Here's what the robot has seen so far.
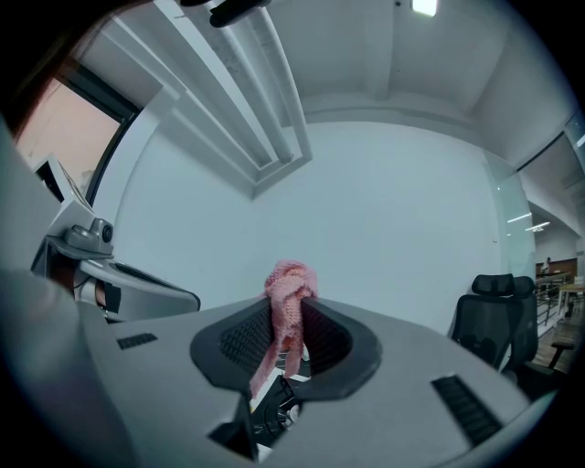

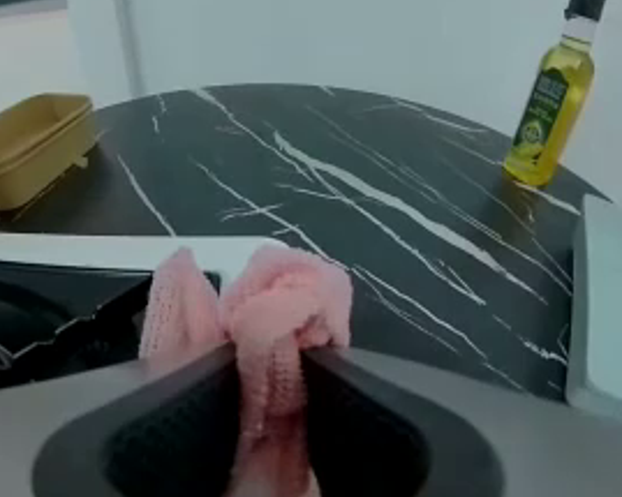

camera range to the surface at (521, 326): 0.234 meters.
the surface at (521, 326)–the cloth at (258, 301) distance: 0.215 meters.
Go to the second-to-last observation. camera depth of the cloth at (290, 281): 0.097 meters.
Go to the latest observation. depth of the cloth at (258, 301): 0.103 meters.
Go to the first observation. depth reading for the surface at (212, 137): 0.786 meters.
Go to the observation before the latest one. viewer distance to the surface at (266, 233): 1.144 meters.
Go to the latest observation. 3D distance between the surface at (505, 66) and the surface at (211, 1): 0.701 meters.
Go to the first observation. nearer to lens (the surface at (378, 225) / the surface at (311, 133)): The surface at (378, 225).
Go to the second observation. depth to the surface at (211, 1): 0.597 meters.
